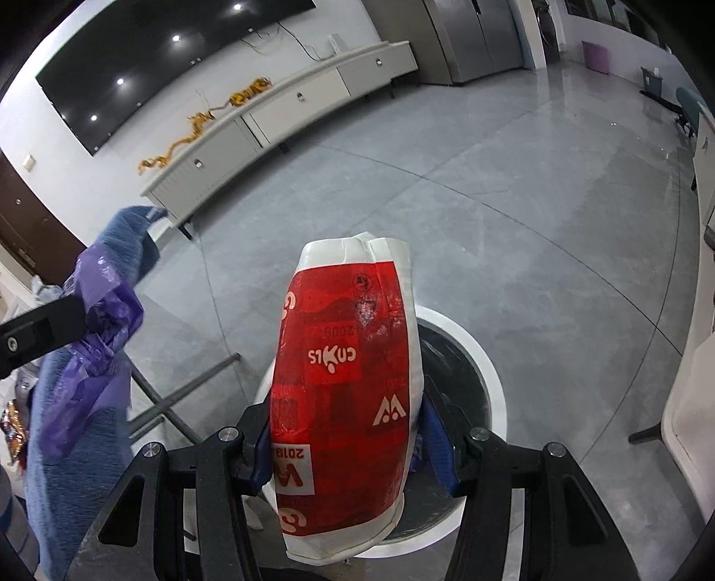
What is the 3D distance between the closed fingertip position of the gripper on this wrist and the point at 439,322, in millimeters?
145

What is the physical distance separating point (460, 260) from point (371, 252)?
21.87 inches

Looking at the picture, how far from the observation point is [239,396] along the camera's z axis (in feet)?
2.069

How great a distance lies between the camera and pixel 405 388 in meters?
0.091

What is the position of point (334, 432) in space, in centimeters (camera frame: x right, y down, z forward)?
(-0.6, 3.9, 8.2)

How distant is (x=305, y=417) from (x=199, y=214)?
65.32 inches

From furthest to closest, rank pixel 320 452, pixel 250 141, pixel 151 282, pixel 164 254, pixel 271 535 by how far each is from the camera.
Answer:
pixel 164 254
pixel 151 282
pixel 250 141
pixel 271 535
pixel 320 452

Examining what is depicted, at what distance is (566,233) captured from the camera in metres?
0.505

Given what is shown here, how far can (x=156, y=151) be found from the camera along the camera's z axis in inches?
41.79

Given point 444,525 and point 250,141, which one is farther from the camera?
point 250,141

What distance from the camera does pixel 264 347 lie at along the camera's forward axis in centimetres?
68.0

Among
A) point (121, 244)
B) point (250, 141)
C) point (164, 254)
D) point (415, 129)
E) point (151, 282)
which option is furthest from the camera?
point (164, 254)

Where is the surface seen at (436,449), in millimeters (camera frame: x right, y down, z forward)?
(27, 46, 80)

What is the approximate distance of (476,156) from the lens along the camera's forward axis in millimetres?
768

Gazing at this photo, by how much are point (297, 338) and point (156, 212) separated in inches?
22.00

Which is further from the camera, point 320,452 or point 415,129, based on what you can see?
point 415,129

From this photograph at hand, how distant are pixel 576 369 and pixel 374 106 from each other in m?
1.752

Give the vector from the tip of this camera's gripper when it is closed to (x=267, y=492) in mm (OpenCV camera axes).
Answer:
(-84, 140, 87)

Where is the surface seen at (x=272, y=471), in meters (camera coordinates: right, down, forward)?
(-0.027, 0.054, 0.078)

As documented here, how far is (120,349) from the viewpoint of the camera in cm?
22.6

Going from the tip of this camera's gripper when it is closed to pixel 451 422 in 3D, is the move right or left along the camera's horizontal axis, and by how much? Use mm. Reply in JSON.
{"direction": "right", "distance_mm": 32}

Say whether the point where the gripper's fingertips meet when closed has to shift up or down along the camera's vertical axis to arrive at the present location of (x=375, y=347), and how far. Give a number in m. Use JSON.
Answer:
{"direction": "up", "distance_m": 0.025}

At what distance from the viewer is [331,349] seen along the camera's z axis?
86 millimetres

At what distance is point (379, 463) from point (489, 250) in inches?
23.87

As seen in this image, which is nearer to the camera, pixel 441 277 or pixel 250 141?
pixel 441 277

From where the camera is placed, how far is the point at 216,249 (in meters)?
1.080
